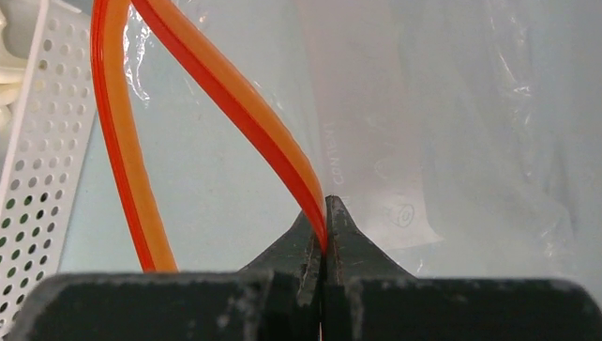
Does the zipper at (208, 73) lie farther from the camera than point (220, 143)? nope
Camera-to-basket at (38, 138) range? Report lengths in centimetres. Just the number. 31.1
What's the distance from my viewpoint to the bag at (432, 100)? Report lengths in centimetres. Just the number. 30.2
